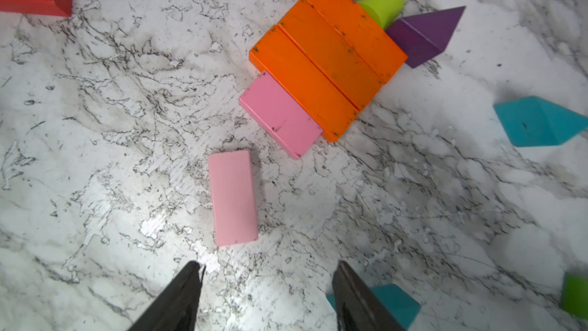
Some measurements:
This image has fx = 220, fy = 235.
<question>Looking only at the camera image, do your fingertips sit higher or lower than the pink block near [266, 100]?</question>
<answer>lower</answer>
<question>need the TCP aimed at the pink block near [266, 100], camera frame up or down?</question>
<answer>up</answer>
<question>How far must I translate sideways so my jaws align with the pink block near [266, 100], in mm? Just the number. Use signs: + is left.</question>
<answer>+4</answer>
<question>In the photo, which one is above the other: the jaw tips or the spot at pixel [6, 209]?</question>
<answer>the spot at pixel [6, 209]</answer>
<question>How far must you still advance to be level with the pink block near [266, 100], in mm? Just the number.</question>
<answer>96</answer>
